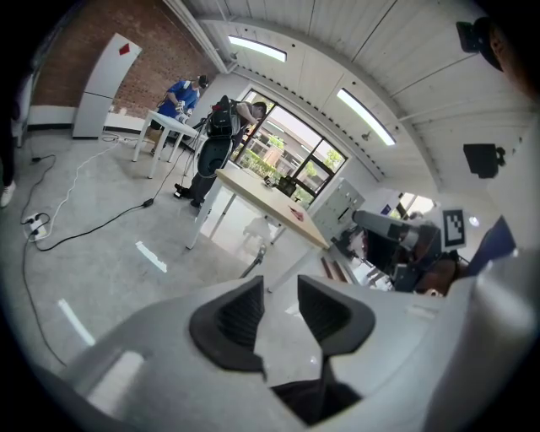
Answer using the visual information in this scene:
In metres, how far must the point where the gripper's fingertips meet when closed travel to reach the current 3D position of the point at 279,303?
1.276

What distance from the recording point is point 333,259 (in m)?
2.869

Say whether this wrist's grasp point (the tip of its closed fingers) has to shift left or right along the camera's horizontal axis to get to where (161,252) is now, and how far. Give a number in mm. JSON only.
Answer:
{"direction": "left", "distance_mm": 865}

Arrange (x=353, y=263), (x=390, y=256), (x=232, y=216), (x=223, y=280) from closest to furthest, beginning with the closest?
1. (x=390, y=256)
2. (x=223, y=280)
3. (x=232, y=216)
4. (x=353, y=263)

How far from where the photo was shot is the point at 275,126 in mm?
3191

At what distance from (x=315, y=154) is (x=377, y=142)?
1656 mm

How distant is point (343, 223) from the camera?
314.6 centimetres

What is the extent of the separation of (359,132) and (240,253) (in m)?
3.468

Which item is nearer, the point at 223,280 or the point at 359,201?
the point at 223,280

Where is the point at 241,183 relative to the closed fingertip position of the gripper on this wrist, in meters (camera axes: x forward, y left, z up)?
(0.703, 0.227, 0.267)

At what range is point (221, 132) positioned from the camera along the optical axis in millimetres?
1061

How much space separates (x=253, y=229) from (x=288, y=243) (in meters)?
0.778

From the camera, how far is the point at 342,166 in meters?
3.264

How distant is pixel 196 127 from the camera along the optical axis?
2.718 metres

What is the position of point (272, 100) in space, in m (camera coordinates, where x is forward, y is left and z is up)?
(2.857, 0.052, 3.239)

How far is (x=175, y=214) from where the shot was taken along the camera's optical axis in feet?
3.766

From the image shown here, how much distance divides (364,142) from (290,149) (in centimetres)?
195.5

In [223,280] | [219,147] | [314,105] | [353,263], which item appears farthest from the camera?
[353,263]

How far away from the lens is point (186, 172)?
6.061ft

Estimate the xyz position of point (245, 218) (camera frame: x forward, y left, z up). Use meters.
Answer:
(2.104, 0.499, -0.055)

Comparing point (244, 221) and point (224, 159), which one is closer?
point (224, 159)

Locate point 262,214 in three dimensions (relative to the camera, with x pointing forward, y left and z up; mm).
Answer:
(2772, 262, 21)

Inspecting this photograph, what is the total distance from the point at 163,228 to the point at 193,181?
721 millimetres

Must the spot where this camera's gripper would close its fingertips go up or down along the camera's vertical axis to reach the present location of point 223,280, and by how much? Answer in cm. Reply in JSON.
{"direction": "down", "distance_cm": 49.0}

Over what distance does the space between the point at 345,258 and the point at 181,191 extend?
12.909 feet

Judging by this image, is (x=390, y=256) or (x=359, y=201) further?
(x=359, y=201)

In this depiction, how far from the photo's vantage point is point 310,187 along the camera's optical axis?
363.0 centimetres
